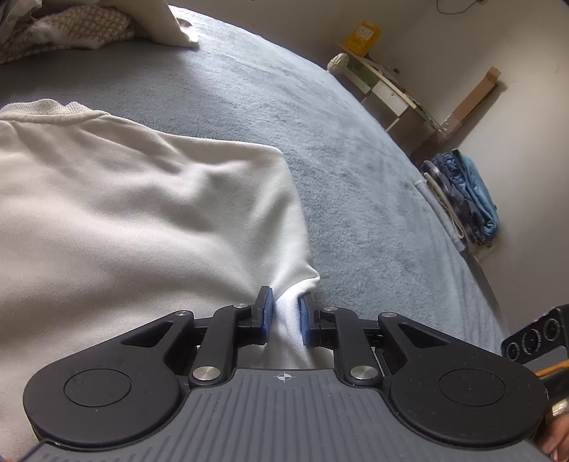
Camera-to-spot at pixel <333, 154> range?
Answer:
Around 398 millimeters.
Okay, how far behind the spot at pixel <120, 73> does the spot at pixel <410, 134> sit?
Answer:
Just about 1280 millimeters.
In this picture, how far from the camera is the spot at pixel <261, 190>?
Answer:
Its depth is about 175 millimeters.
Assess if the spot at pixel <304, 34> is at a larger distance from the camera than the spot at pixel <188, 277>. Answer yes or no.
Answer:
yes
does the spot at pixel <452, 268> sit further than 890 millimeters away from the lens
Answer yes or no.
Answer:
no
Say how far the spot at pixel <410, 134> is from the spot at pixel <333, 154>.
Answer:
Approximately 1426 millimeters.
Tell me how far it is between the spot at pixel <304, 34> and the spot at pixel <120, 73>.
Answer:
My estimate is 1677 millimeters.
